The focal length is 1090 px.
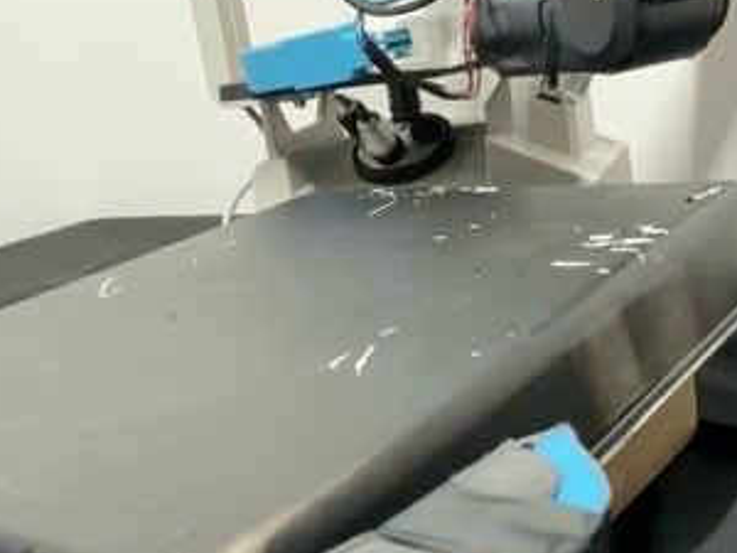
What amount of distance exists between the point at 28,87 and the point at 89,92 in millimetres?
86

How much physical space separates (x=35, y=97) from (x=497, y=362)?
108.1cm

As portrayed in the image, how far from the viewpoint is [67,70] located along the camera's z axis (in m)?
1.253

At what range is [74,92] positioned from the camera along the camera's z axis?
125.8 cm

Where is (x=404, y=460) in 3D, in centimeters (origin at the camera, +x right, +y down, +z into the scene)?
(0.9, 4.6, 27.1)

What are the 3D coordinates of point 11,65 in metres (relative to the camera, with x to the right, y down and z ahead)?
(-0.396, -0.233, 1.262)

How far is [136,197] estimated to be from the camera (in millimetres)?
1259

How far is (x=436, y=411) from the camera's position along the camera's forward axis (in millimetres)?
290

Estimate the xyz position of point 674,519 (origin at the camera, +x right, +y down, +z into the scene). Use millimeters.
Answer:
(122, 97, 430)

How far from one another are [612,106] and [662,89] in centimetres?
4.2

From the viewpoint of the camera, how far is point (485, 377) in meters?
0.311

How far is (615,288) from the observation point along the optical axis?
378 millimetres

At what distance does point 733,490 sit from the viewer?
445mm

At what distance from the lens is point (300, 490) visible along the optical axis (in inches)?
9.98

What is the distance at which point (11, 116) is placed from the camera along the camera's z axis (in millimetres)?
1265
